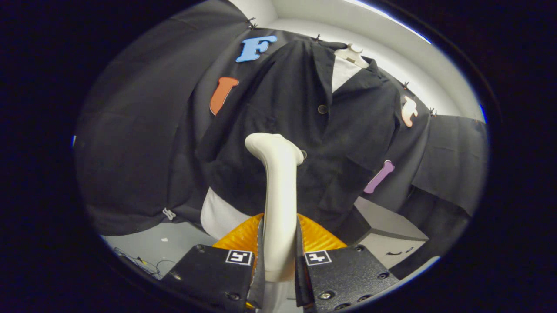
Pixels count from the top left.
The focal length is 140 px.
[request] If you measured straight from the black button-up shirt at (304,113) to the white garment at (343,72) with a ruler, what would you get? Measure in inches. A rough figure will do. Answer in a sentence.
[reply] I'd say 8 inches.
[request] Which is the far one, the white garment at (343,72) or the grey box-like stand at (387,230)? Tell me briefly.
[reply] Looks like the white garment.
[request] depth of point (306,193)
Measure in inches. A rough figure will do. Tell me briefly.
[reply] Maybe 11 inches.
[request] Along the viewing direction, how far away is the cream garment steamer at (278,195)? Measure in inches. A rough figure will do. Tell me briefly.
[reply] 5 inches from the camera.
